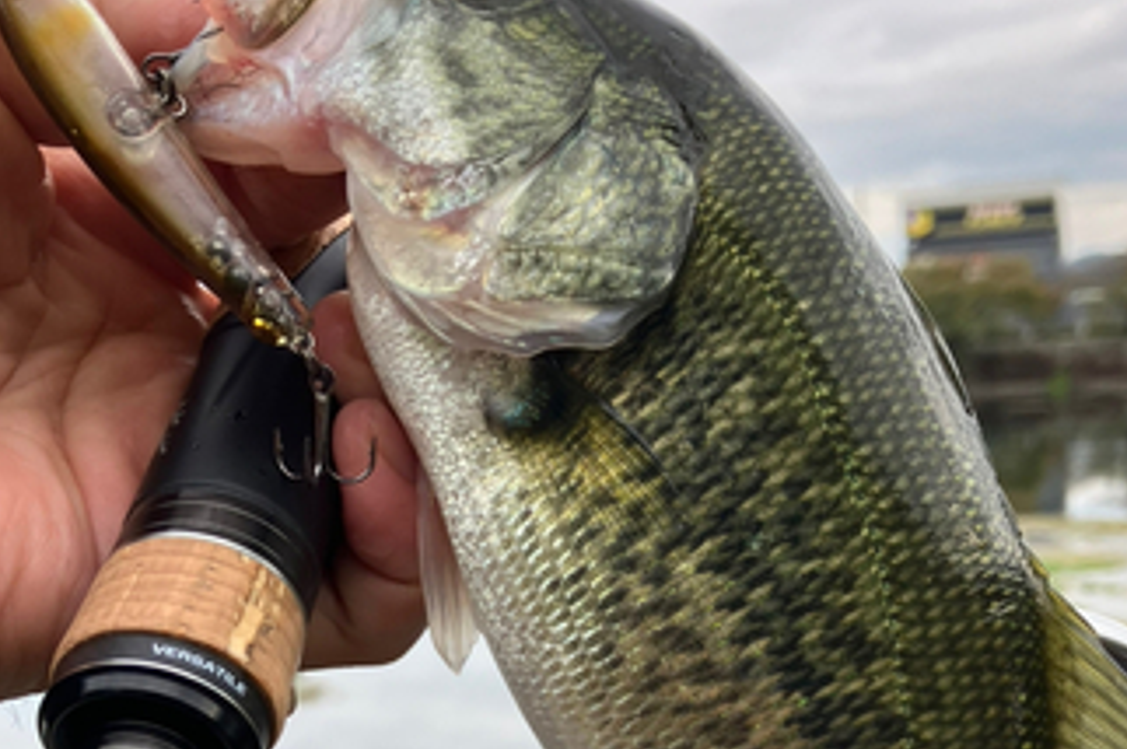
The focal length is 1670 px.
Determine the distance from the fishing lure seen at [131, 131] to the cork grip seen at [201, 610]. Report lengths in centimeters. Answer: 6.2 centimeters.
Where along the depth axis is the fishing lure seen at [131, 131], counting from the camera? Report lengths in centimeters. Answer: 20.5 centimeters.
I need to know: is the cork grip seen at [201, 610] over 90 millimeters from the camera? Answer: Yes.
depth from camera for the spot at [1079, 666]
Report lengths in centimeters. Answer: 22.8 centimeters.
